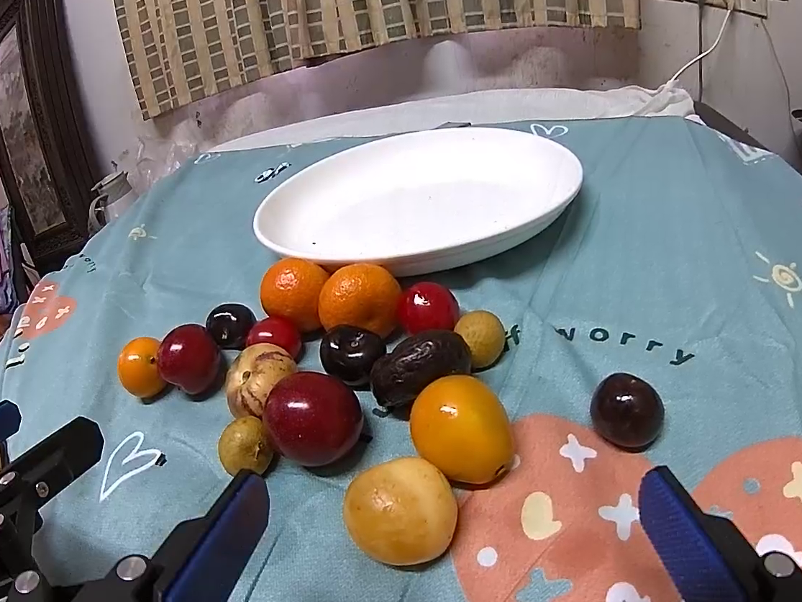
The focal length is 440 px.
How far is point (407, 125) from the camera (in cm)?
56.2
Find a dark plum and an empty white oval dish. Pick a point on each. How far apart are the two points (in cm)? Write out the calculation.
Dark plum: pixel (626, 410), depth ~ 15.9 cm
Empty white oval dish: pixel (420, 201), depth ~ 35.4 cm
Gap across the image ~ 17.4 cm
Depth gap = 35.4 - 15.9 = 19.5 cm
Total distance = sqrt(gap across the image**2 + depth gap**2) = sqrt(17.4**2 + 19.5**2) = 26.1 cm
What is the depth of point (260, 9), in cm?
79.6
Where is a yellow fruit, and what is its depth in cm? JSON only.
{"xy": [400, 510], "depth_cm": 13.2}
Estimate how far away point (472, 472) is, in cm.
15.4
